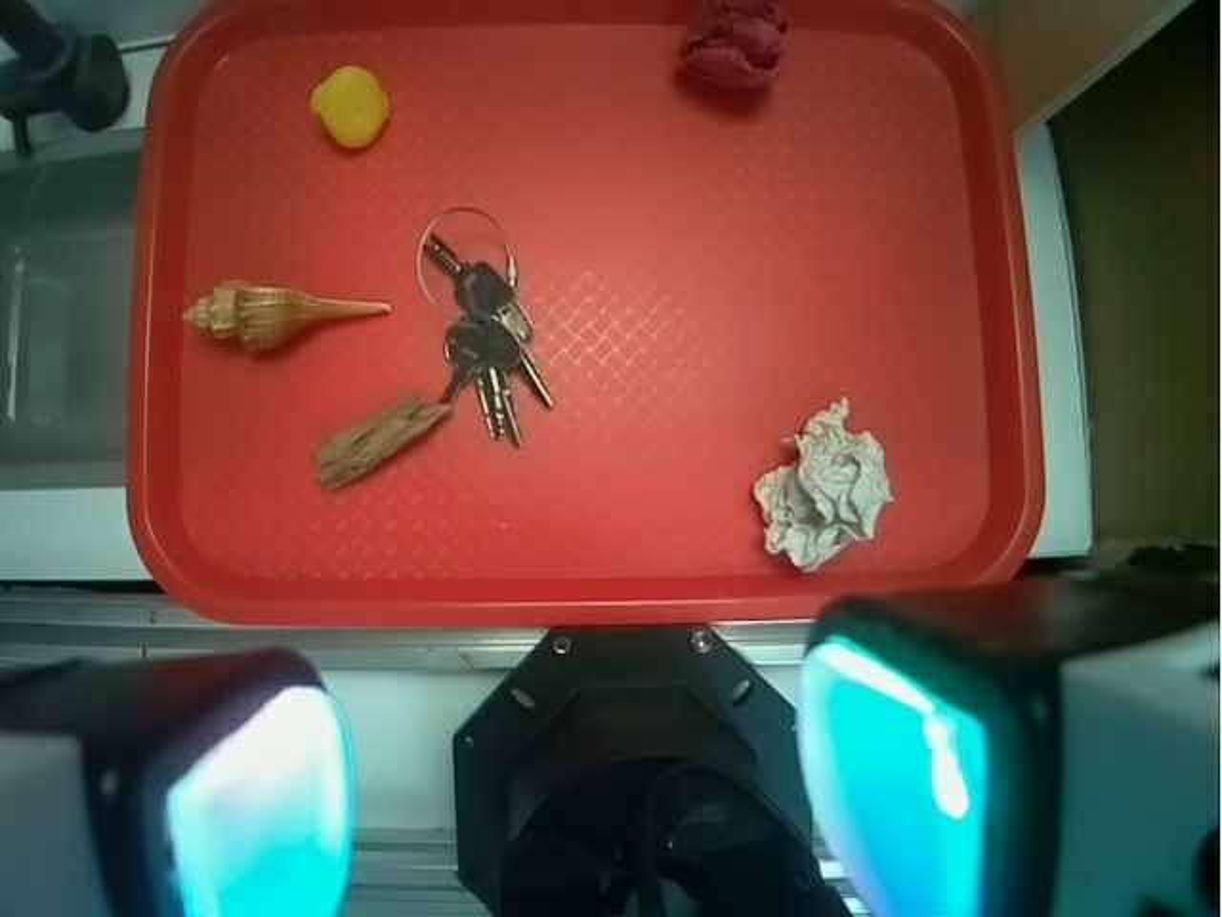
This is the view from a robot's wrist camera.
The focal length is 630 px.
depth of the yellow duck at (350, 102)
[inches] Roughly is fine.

11 inches

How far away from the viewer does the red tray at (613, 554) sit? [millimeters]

280 millimeters

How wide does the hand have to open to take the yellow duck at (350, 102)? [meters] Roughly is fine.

0.03 meters

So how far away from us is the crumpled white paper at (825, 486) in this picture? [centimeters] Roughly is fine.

27 centimeters

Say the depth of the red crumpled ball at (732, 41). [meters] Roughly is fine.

0.26 meters

